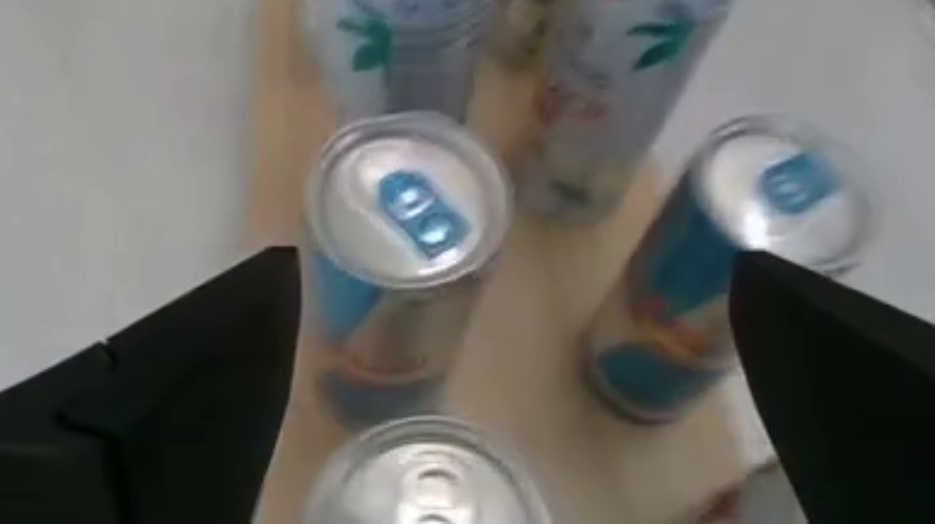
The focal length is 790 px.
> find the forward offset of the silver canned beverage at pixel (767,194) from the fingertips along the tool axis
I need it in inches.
4.2 inches more.
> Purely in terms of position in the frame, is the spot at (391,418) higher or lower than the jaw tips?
In the frame, the spot at (391,418) appears lower than the jaw tips.
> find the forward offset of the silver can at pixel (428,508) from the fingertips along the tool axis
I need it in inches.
1.6 inches more.
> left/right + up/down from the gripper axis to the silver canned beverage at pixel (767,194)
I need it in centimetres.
The sideways and vertical offset from the gripper's axis to the silver canned beverage at pixel (767,194) is 7.9 centimetres right and 3.3 centimetres down.
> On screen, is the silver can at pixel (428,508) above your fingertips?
No.
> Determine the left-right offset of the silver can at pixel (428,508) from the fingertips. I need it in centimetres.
1.5 centimetres left, more or less.
